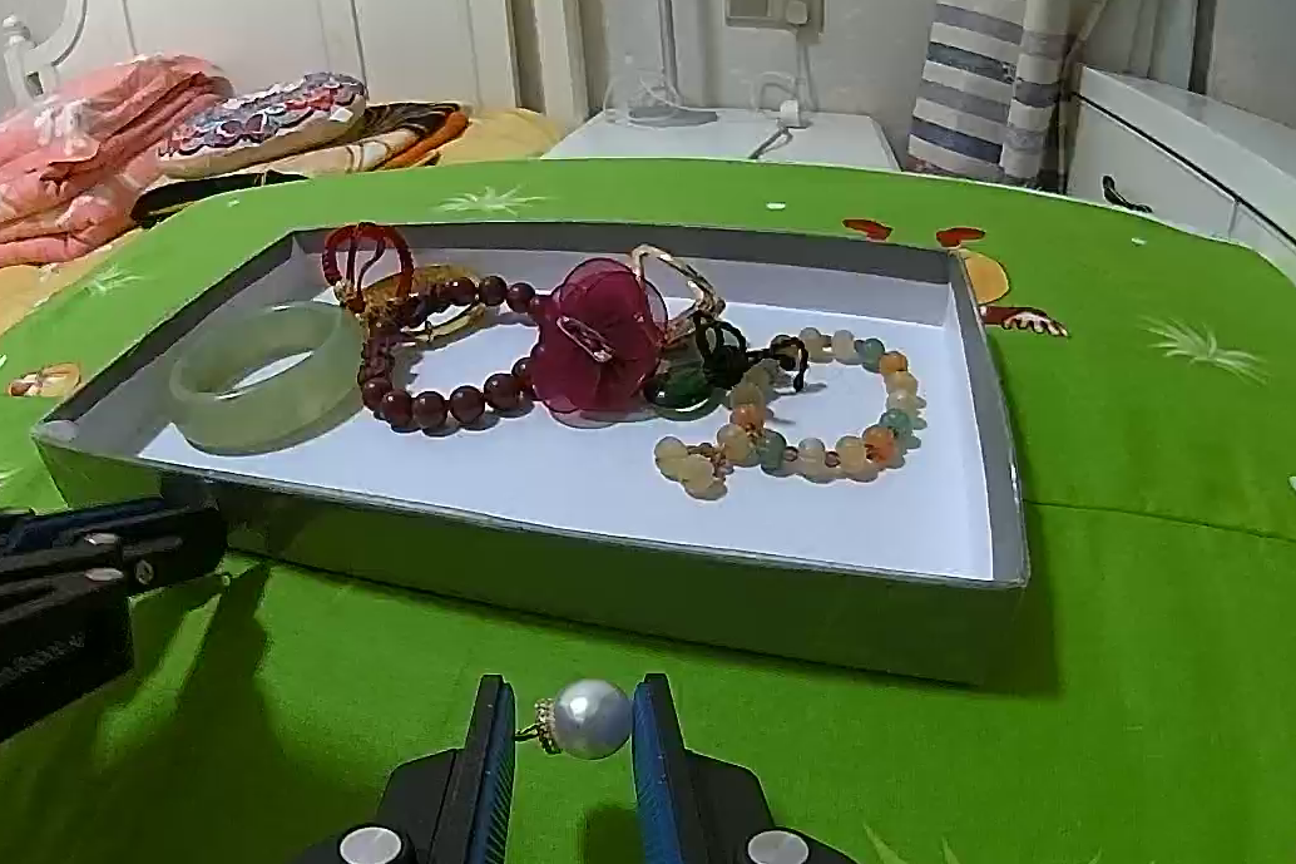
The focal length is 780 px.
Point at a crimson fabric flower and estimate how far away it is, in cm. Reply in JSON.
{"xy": [597, 350], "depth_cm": 22.6}
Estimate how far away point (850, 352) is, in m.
0.243
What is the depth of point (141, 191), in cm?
117.9
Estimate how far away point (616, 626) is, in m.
0.173
